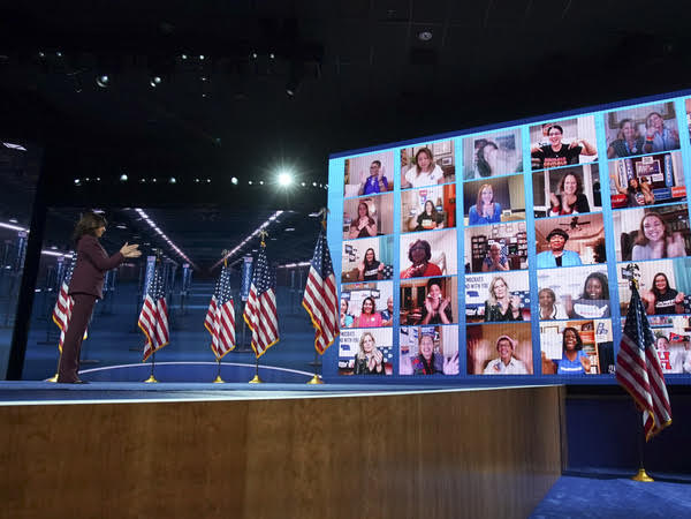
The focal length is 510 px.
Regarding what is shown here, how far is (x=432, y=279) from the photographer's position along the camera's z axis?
6133 mm

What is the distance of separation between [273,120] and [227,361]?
146 inches

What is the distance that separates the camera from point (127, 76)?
660 centimetres

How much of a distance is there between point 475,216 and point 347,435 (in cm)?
516

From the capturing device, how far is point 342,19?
5359 millimetres

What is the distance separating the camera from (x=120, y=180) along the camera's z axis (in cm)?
826

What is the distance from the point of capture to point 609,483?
435cm

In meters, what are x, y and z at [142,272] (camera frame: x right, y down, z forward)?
(-3.45, 0.22, 8.72)

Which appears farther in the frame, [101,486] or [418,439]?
[418,439]

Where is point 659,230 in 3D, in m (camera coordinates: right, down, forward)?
(3.12, -0.29, 5.12)

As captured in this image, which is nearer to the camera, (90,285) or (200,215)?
(90,285)

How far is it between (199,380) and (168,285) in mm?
1681

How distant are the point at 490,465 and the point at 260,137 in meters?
6.57

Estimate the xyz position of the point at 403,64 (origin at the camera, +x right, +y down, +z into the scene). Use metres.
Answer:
(0.69, -2.31, 6.10)

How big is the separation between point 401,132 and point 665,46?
309 cm

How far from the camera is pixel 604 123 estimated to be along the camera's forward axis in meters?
5.58

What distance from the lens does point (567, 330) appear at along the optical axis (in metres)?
5.34

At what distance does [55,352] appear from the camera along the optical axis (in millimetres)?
7945

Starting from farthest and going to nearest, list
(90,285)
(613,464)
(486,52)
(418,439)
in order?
(486,52) > (613,464) > (90,285) > (418,439)

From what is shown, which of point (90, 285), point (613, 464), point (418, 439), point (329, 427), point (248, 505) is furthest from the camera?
point (613, 464)

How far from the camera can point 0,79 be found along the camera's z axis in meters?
6.70

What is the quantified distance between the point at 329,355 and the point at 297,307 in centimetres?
174

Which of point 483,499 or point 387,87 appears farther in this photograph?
point 387,87
